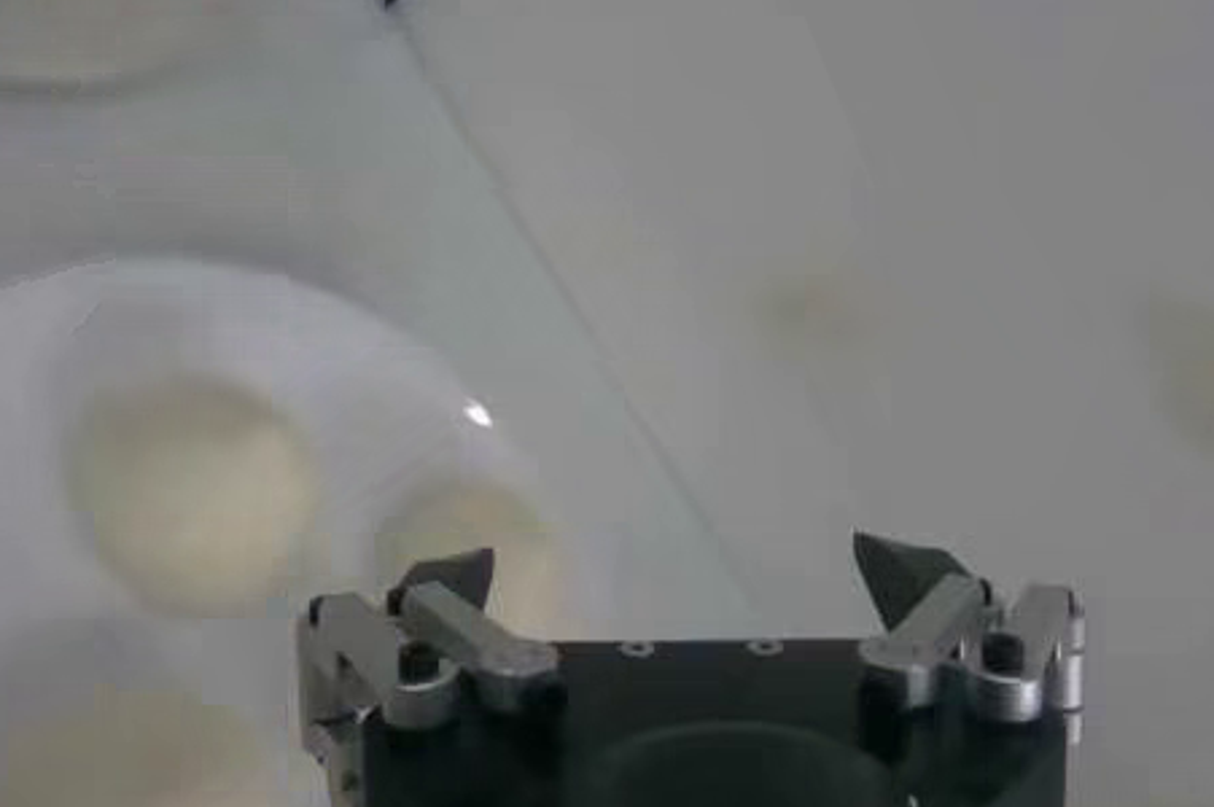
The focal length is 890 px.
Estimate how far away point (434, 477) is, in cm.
41.3
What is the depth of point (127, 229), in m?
0.366
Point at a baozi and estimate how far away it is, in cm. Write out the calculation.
Pixel: (189, 490)
Endpoints: (85, 419), (288, 555)
Size in pixels = sqrt((288 - 85)^2 + (555 - 419)^2) = 244 px
Physical size ≈ 8.5 cm
Depth = focal length * physical size / size in pixels = 890 * 8.5 / 244 = 31.0 cm
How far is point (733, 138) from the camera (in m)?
0.566
